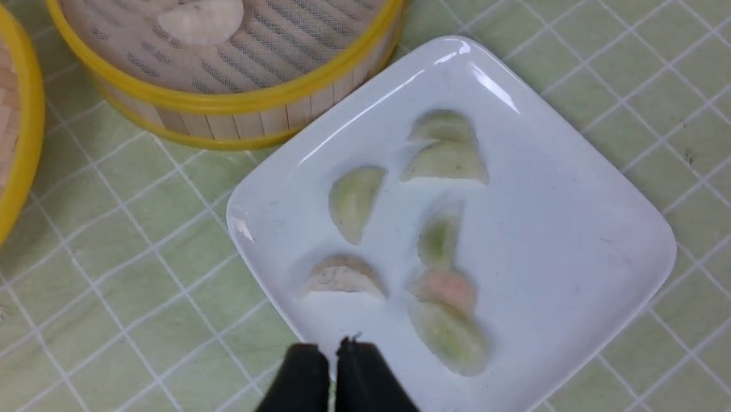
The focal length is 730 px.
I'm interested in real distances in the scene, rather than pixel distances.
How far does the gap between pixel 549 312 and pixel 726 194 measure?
0.509 ft

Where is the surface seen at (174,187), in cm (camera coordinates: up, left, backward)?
(1.3, 13.5, -50.8)

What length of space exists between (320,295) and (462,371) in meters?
0.103

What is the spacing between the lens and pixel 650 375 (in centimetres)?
48.1

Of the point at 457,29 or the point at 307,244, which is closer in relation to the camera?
the point at 307,244

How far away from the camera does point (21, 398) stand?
0.455 m

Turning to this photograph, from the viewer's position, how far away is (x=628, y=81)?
0.552 meters

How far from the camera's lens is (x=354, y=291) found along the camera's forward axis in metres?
0.482

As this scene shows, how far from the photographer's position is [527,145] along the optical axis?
1.727ft

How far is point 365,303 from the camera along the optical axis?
48.2 centimetres

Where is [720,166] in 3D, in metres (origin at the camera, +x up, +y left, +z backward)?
(0.028, -0.248, -0.532)

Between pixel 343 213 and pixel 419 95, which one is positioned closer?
pixel 343 213

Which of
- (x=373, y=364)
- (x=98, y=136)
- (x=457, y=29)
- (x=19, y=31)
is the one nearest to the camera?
(x=373, y=364)

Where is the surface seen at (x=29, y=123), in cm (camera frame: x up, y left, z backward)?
(5.0, 20.4, -43.1)

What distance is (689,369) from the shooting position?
483 mm

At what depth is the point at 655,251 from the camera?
1.606 ft

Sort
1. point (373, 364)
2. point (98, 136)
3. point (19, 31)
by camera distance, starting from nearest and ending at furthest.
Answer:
point (373, 364)
point (19, 31)
point (98, 136)

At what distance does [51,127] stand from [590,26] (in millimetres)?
407

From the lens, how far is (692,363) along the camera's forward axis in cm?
48.5

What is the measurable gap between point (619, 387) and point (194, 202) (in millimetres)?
307

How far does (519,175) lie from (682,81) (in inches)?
5.77

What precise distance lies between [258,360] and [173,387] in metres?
0.057

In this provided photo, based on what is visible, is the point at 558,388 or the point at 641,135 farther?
the point at 641,135
